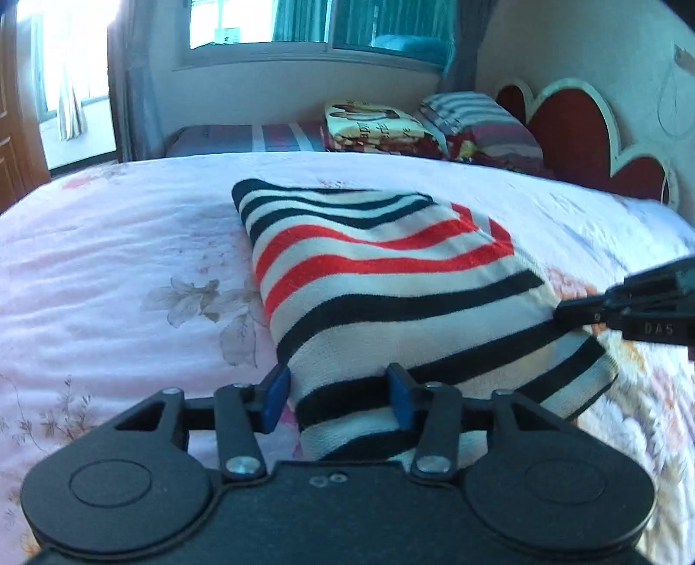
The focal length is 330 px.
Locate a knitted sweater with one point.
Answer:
[391,278]

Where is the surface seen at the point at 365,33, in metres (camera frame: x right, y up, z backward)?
(0.169, 1.665, -1.548)

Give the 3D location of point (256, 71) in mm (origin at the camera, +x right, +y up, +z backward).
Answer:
(-449, 1206, -1395)

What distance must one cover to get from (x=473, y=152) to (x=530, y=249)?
1208mm

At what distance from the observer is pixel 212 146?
127.2cm

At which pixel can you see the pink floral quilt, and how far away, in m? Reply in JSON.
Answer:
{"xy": [108, 269], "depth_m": 0.231}

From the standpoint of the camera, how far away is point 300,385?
0.404 ft

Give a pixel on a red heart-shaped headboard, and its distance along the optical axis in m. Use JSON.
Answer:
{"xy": [577, 125], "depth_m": 1.147}

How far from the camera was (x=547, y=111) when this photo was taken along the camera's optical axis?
51.78 inches

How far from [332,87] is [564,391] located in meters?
1.875

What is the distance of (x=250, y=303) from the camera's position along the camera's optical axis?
0.228 m

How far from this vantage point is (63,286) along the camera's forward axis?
0.206 metres

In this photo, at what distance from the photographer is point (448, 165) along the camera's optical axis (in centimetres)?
49.8

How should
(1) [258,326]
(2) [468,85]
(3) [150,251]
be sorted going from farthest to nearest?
(2) [468,85] > (3) [150,251] > (1) [258,326]

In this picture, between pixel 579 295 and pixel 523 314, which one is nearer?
pixel 523 314

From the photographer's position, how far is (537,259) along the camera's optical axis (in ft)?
1.039

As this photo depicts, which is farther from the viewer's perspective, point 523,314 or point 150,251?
point 150,251

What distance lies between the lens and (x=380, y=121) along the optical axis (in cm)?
126.9

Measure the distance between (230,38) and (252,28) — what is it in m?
0.144

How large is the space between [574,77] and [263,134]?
5.755 feet
